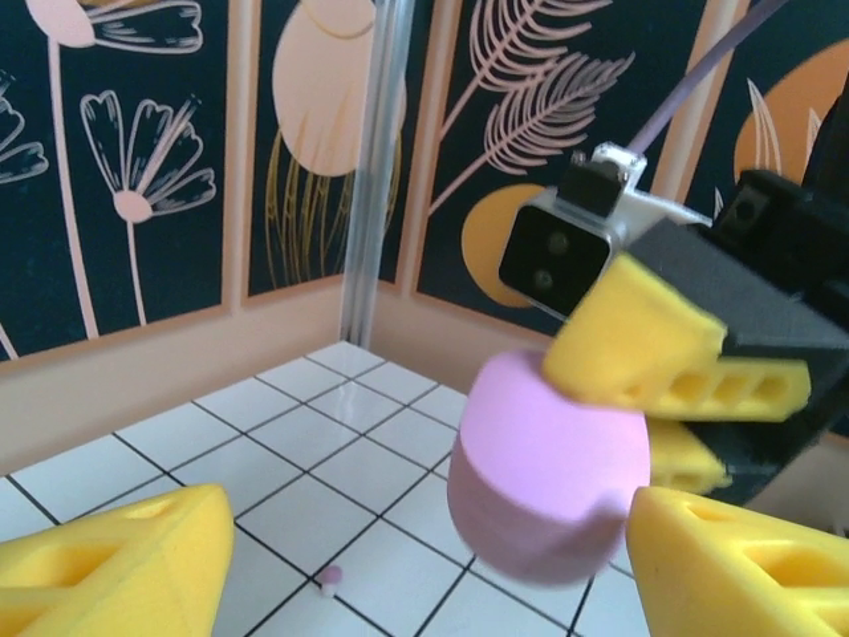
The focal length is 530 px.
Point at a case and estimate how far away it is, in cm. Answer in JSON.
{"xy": [544, 478], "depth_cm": 10.1}
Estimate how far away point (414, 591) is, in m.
0.450
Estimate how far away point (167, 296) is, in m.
0.603
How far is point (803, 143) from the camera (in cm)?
57.0
